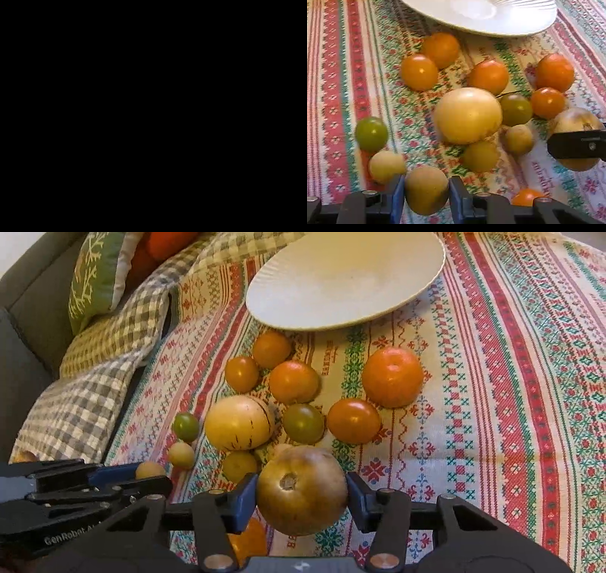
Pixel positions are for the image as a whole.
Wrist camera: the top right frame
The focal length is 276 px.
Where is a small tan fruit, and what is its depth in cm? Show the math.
Pixel: (425, 194)
Edges: (426, 165), (426, 215)
Span in the image = 215 - 165 = 50 px
Physical span ≈ 2.8 cm
Depth = focal length * physical span / span in the image = 276 * 2.8 / 50 = 15.5 cm
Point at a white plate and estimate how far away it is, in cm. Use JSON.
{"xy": [530, 20], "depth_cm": 30.2}
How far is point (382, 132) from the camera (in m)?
0.212
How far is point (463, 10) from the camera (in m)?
0.333
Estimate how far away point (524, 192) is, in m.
0.190
